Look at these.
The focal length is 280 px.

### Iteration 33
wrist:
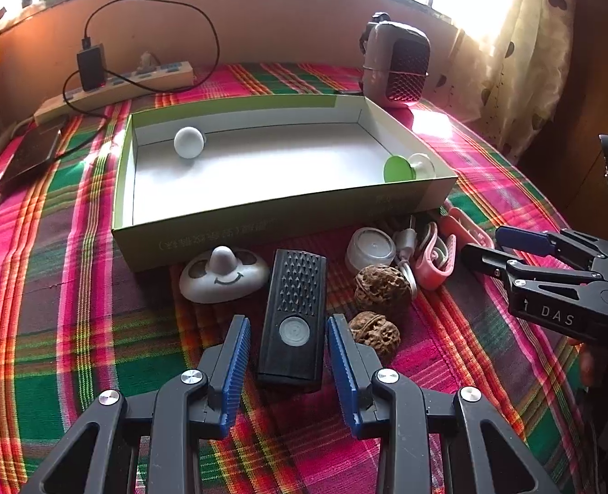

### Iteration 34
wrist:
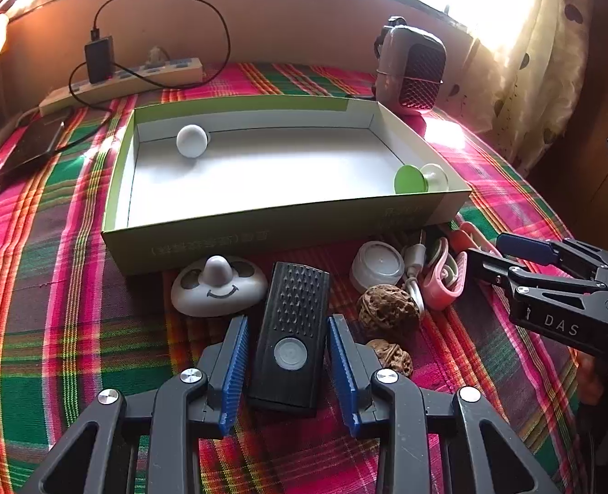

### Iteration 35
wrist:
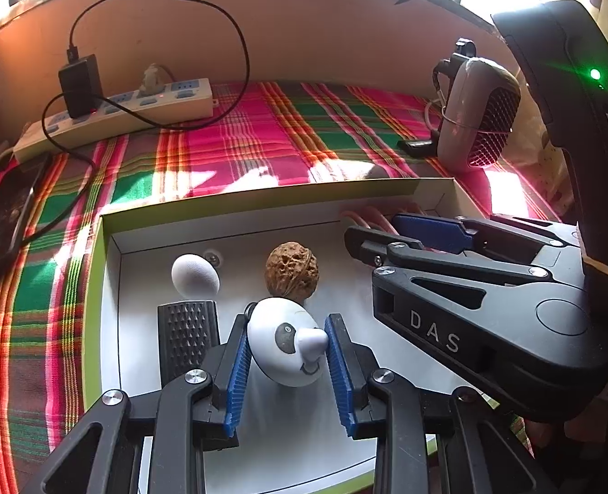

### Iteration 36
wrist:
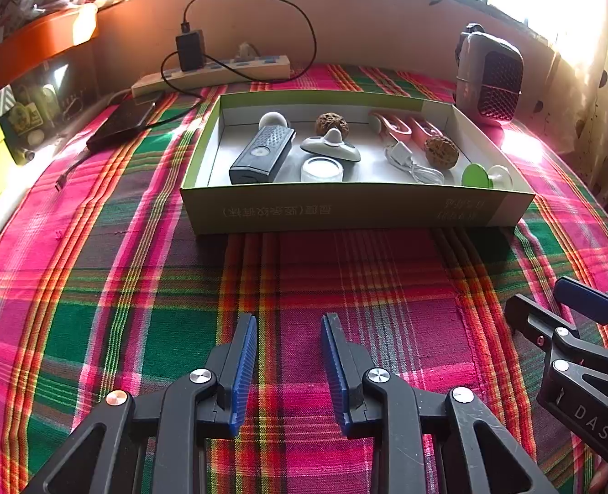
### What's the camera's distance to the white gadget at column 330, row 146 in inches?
7.4 inches

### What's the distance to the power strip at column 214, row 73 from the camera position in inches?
13.6 inches

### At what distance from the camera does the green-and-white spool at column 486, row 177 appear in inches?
6.4 inches

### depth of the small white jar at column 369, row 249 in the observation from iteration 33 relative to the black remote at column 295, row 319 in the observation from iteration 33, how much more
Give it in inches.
1.5 inches

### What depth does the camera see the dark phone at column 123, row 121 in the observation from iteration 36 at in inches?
10.2 inches

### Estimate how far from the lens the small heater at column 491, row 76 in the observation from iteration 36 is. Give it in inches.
9.8 inches

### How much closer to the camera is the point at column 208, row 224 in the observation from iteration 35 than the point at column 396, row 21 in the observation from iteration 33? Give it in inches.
12.1 inches

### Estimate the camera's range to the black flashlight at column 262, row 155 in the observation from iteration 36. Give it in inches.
6.9 inches

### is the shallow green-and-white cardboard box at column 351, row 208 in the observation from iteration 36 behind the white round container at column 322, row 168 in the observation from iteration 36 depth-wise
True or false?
false

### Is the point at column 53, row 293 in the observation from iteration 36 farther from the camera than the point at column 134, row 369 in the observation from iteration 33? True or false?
true

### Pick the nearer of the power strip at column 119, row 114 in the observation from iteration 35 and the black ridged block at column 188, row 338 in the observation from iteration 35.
the black ridged block

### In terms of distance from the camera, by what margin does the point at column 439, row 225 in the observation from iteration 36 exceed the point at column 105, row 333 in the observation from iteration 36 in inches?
2.1 inches

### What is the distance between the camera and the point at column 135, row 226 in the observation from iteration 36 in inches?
6.6 inches

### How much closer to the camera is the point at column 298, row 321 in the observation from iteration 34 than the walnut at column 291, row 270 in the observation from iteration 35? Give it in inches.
0.8 inches

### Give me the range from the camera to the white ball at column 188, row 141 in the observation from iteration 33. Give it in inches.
7.7 inches

